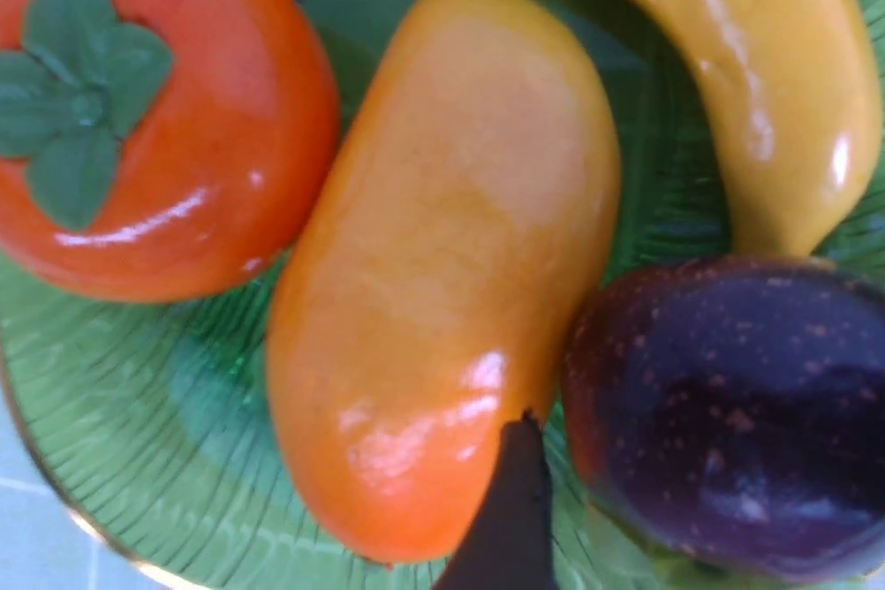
Q1. Estimate the width of the mango: is it below 8.6 centimeters? Format: JSON
A1. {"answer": true}

Q2. To reach the mangosteen, does the mango need to go left or right, judging by the image? Format: JSON
A2. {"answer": "right"}

Q3. To get to the mangosteen, what vertical direction in the photo does the mango need to move in? Format: JSON
A3. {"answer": "down"}

